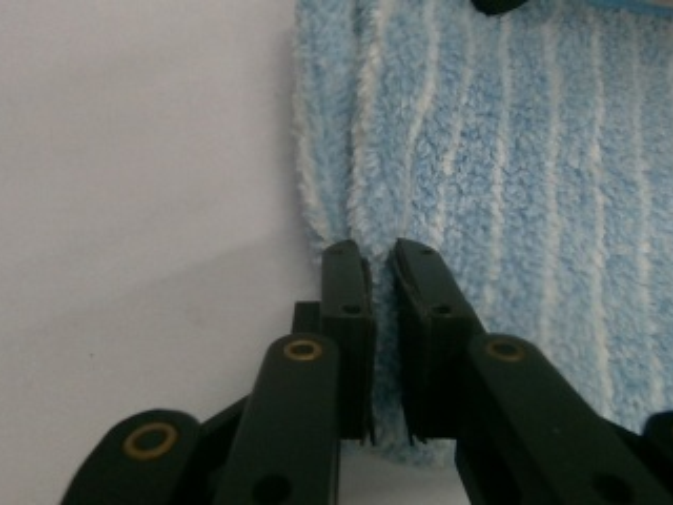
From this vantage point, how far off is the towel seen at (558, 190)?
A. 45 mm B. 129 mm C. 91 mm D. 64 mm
B.
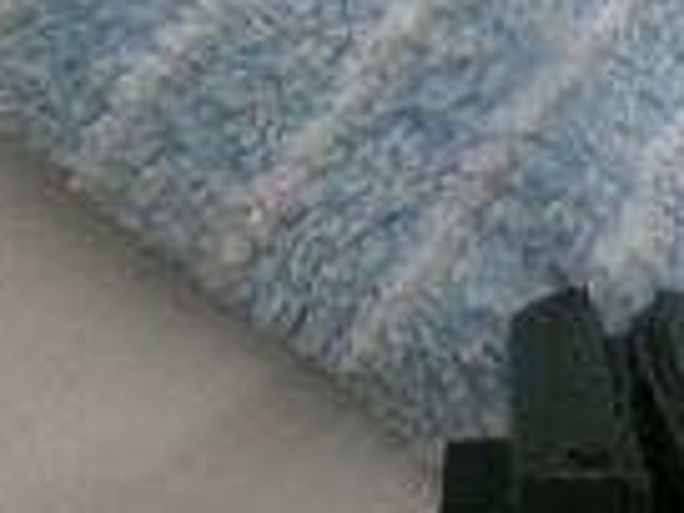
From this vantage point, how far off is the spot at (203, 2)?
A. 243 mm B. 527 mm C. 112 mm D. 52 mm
C.
